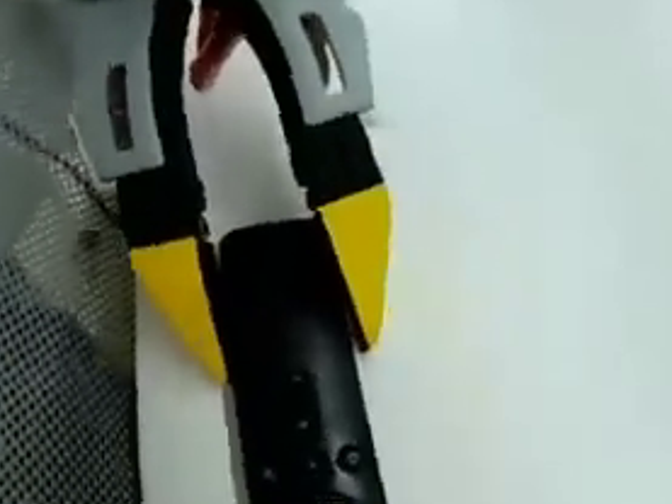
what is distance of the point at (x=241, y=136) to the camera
about 21.8 centimeters
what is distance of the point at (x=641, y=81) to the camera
about 22.8 centimeters
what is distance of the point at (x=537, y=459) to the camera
about 13.7 centimeters
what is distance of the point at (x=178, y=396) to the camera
about 15.3 centimeters
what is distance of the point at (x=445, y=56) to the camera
about 24.2 centimeters
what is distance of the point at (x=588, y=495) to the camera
about 12.9 centimeters
